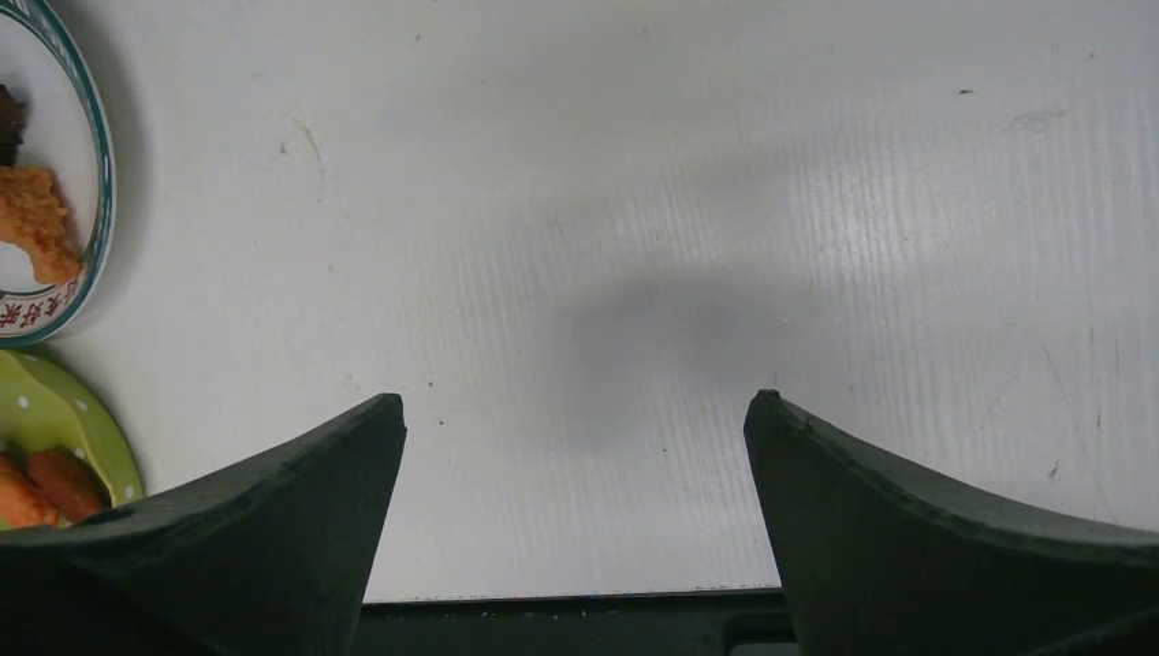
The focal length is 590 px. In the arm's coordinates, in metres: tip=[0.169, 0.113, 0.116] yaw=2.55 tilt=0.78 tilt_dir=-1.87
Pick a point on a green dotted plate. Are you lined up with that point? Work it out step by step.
Green dotted plate: pixel (53, 417)
Spot straight below the gripper: (645, 342)
Gap right in the picture ≈ -0.341 m
Gap up in the picture ≈ -0.057 m
Picture right, in the arm's axes = (cos(yaw), sin(yaw)) = (cos(2.55), sin(2.55)) = (-0.830, 0.558)
Picture up, in the arm's axes = (-sin(yaw), cos(yaw)) = (-0.558, -0.830)
Move = gap right × picture right + gap up × picture up = -0.341 × (-0.830, 0.558) + (-0.057) × (-0.558, -0.830) = (0.315, -0.143) m
Goal = tip + move = (0.169, 0.113) + (0.315, -0.143) = (0.484, -0.030) m
Length of the move = √(0.315² + (-0.143)²) = 0.346 m
Lined up (within 0.02 m)? 0.346 ≥ 0.02, so no
